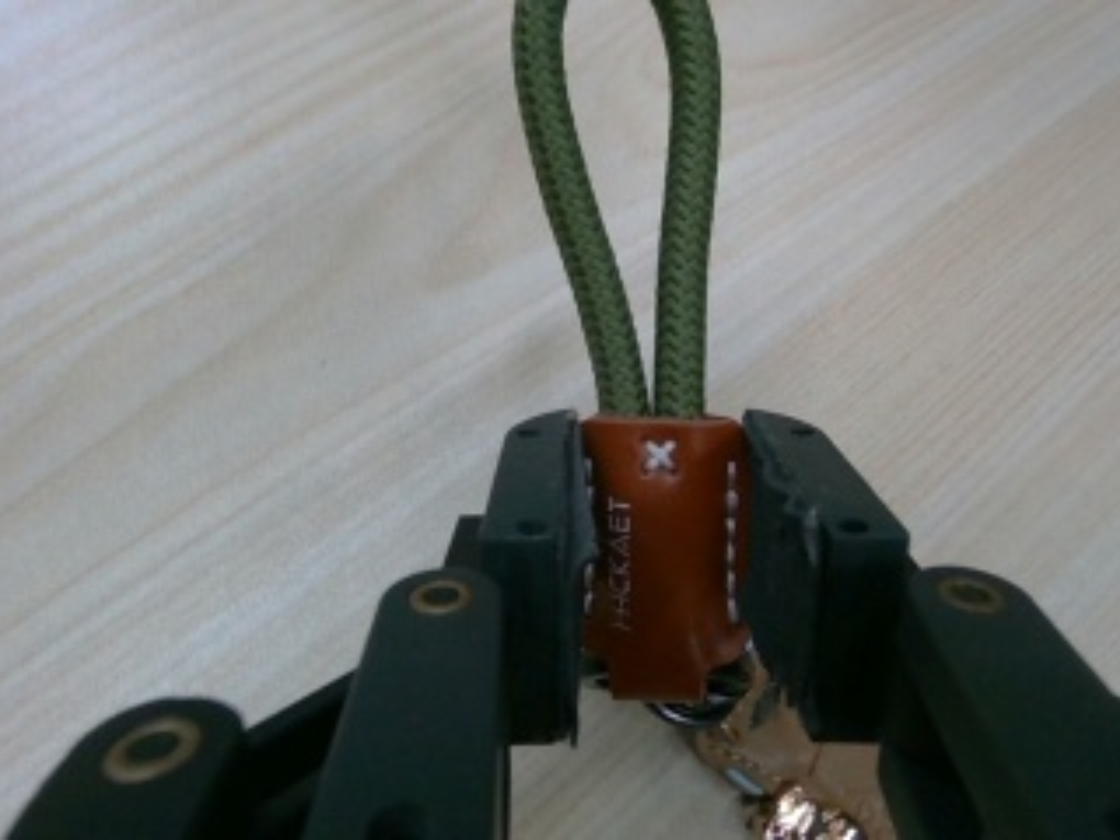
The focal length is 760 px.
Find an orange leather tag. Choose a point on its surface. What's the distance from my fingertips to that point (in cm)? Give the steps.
Where the fingertips would meet: at (663, 470), depth: about 11.4 cm
Orange leather tag: at (666, 463), depth: about 8.6 cm
Ahead = object depth - fingertip depth = 8.6 - 11.4 = -2.8 cm
Right of the fingertips: about -0.2 cm
Down from the fingertips: about -0.3 cm
Straight-line distance = sqrt(ahead^2 + right^2 + down^2) = sqrt((-2.8)^2 + (-0.2)^2 + (-0.3)^2) = 2.8 cm
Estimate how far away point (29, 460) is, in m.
0.14
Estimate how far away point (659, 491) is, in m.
0.09
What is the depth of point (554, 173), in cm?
8.9
